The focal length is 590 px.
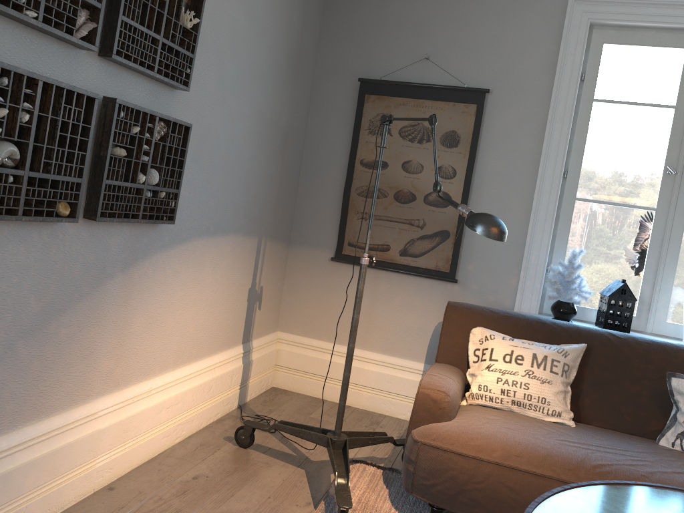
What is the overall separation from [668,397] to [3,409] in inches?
103

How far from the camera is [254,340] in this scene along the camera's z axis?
3522 mm

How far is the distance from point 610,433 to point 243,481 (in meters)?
1.58

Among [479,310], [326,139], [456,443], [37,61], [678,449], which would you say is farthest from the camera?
[326,139]

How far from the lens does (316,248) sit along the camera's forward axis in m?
3.77

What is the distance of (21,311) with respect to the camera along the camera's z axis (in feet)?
5.96

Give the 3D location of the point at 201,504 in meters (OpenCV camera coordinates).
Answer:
(-0.54, 0.97, 2.27)

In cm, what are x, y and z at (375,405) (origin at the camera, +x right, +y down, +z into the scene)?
(21, 94, 364)

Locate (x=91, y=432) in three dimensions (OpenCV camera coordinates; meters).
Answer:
(-0.92, 0.66, 2.18)

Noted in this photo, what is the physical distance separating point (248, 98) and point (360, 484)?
1900 millimetres

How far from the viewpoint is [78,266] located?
2020 millimetres

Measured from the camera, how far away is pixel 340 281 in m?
3.73

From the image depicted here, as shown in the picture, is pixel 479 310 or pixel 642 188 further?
pixel 642 188

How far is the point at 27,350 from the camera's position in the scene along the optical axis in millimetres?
1865

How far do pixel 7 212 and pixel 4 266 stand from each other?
0.17 metres

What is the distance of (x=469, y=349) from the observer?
2.80 metres

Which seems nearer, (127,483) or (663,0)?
(127,483)

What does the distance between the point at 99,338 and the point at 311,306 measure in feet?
5.75

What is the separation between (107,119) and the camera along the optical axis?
1960 millimetres

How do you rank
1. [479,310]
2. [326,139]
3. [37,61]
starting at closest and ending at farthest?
[37,61], [479,310], [326,139]

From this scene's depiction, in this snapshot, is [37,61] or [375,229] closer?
[37,61]

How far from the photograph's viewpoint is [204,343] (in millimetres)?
2962

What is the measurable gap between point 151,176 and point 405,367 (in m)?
2.02
